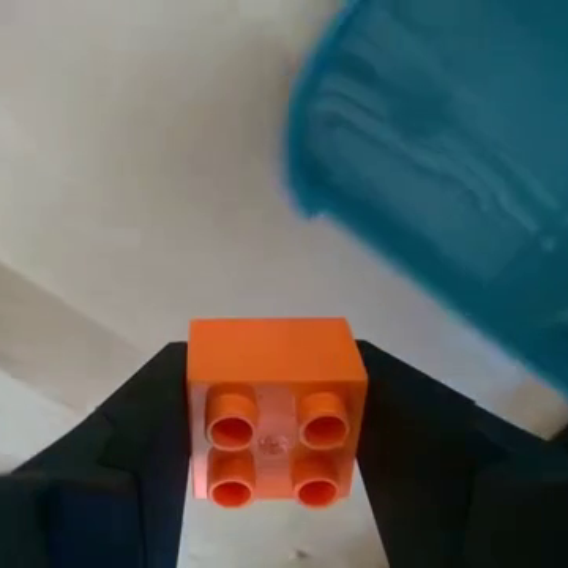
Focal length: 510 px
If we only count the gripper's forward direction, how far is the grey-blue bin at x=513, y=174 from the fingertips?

roughly 13.2 cm

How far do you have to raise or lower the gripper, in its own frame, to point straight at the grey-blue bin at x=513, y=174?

up 2.2 cm

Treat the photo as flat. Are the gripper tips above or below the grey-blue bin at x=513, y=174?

below

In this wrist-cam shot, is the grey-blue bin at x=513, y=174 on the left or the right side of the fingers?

right

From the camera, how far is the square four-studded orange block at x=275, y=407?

roughly 8.9 cm

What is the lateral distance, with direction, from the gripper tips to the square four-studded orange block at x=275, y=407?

right 0.1 cm

